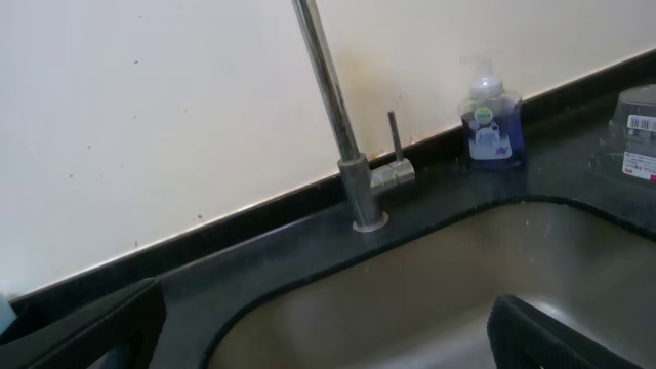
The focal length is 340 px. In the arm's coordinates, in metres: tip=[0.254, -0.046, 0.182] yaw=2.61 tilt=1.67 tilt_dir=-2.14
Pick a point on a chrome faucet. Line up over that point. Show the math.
Chrome faucet: pixel (338, 114)
Spot straight below the gripper: below the image
Gap right in the image ≈ -0.015 m
Gap up in the image ≈ 0.263 m
Image right, in the arm's axes = (cos(yaw), sin(yaw)) = (cos(2.61), sin(2.61)) = (-0.862, 0.507)
Image up, in the arm's axes = (-sin(yaw), cos(yaw)) = (-0.507, -0.862)
Move = gap right × image right + gap up × image up = -0.015 × (-0.862, 0.507) + 0.263 × (-0.507, -0.862) = (-0.120, -0.234) m
Goal = tip + move = (0.254, -0.046) + (-0.120, -0.234) = (0.134, -0.280) m
Length of the move = √((-0.120)² + (-0.234)²) = 0.263 m
Lined up to begin with (within 0.02 m)? 0.263 ≥ 0.02, so no
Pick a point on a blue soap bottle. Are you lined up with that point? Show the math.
Blue soap bottle: pixel (492, 123)
Spot straight below the gripper: below the image
Gap right in the image ≈ 0.143 m
Gap up in the image ≈ 0.316 m
Image right, in the arm's axes = (cos(yaw), sin(yaw)) = (cos(2.61), sin(2.61)) = (-0.862, 0.507)
Image up, in the arm's axes = (-sin(yaw), cos(yaw)) = (-0.507, -0.862)
Move = gap right × image right + gap up × image up = 0.143 × (-0.862, 0.507) + 0.316 × (-0.507, -0.862) = (-0.283, -0.200) m
Goal = tip + move = (0.254, -0.046) + (-0.283, -0.200) = (-0.029, -0.246) m
Length of the move = √((-0.283)² + (-0.200)²) = 0.347 m
Lined up (within 0.02 m)? 0.347 ≥ 0.02, so no
